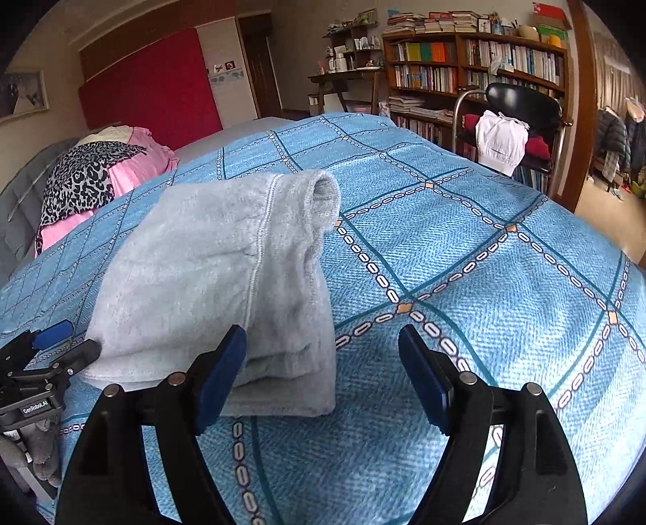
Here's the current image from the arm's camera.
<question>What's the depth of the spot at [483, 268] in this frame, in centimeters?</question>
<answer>The depth is 16 cm.</answer>
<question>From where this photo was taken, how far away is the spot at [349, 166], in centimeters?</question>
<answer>It's roughly 34 cm from the lens.</answer>
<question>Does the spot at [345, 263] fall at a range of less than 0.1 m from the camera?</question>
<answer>no</answer>
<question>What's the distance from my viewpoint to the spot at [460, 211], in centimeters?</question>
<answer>Estimated at 22 cm.</answer>
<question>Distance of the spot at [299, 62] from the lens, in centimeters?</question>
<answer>Its depth is about 313 cm.</answer>
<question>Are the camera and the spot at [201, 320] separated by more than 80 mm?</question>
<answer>yes</answer>
